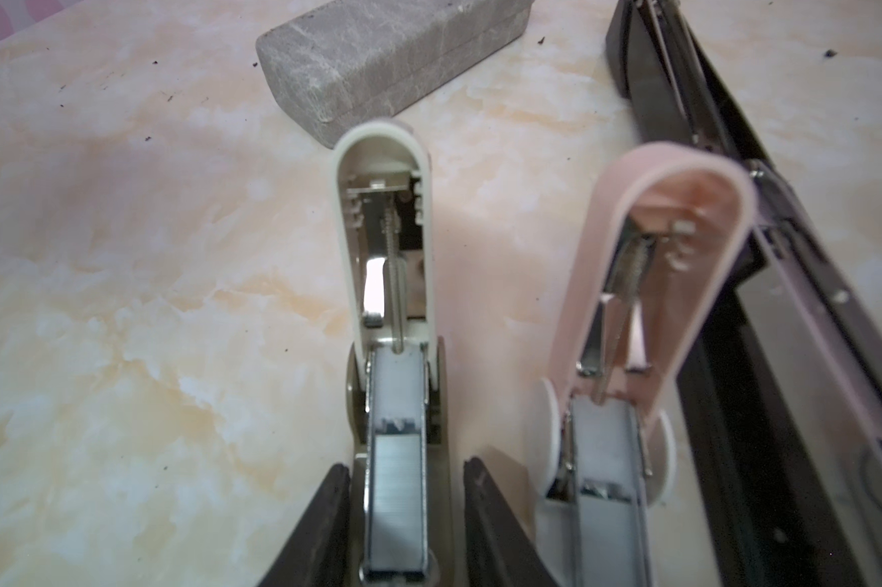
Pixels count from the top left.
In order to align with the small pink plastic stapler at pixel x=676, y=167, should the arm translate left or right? right
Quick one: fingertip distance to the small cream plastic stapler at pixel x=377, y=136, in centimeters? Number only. 8.3
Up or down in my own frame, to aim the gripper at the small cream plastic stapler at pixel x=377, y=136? up
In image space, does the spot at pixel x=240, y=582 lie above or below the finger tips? below
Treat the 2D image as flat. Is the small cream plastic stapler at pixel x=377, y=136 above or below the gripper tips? above
